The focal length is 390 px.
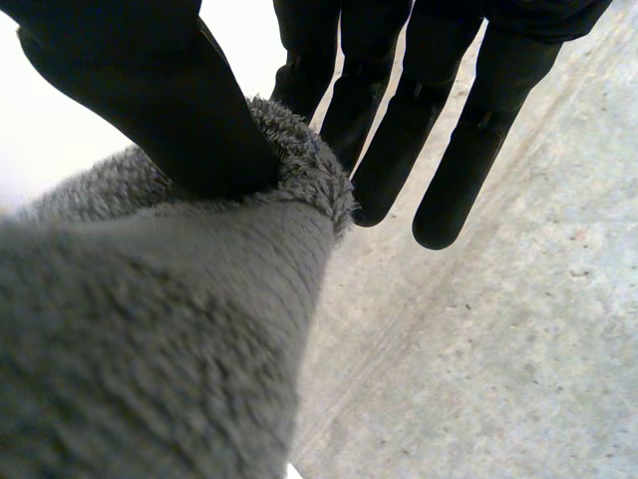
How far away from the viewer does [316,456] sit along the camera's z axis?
0.71 metres

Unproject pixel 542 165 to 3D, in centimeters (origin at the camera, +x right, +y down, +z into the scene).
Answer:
(39.7, -12.4, 68.2)

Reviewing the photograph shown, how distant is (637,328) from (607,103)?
1.234ft

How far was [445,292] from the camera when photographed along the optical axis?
2.279 ft

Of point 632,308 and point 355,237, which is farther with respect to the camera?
point 355,237

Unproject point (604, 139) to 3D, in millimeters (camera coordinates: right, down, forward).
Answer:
(484, -162, 651)

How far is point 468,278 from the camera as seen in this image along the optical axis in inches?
26.94

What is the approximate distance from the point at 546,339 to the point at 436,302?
17.7cm

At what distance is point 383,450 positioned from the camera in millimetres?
666

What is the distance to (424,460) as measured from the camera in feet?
2.08

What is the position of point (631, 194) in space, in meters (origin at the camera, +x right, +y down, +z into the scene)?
(0.498, -0.067, 0.613)

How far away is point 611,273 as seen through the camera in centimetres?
59.5

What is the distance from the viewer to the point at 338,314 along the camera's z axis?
769mm

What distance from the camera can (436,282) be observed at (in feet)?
2.32

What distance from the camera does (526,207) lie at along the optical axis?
675mm

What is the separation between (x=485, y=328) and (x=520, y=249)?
0.15 m

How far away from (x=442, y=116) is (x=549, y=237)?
12.36 inches

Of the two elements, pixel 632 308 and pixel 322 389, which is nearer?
pixel 632 308

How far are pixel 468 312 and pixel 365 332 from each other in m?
0.19

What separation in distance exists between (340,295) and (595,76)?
1.982ft

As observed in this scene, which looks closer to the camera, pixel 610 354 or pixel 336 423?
pixel 610 354
